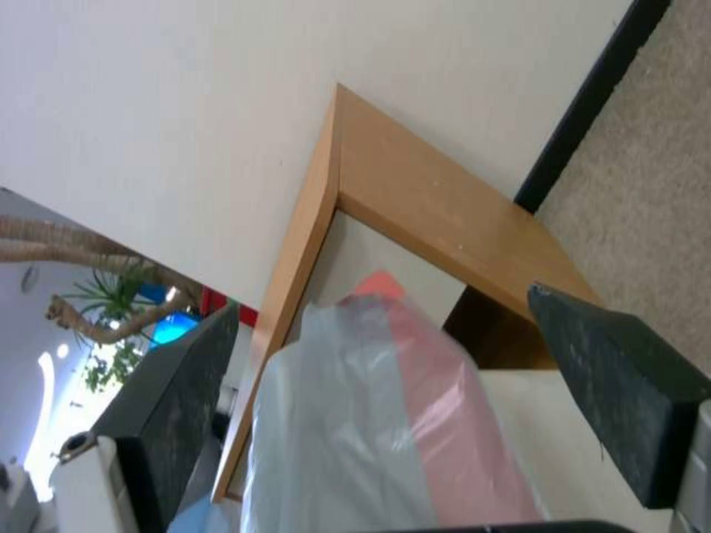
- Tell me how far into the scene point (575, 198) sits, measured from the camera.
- 0.639 m
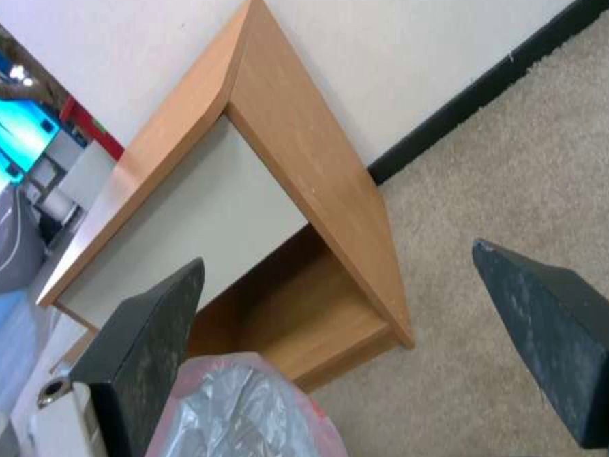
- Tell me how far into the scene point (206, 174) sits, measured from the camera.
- 0.393 m
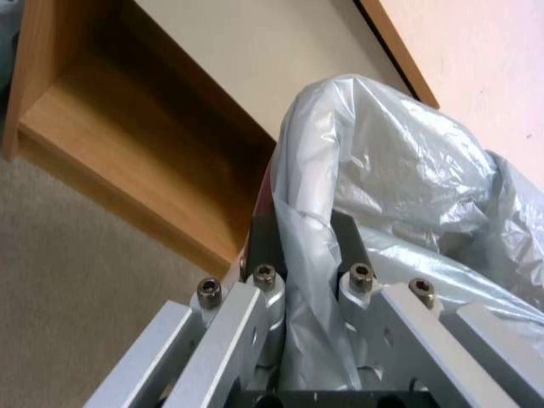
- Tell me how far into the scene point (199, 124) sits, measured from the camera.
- 0.593 m
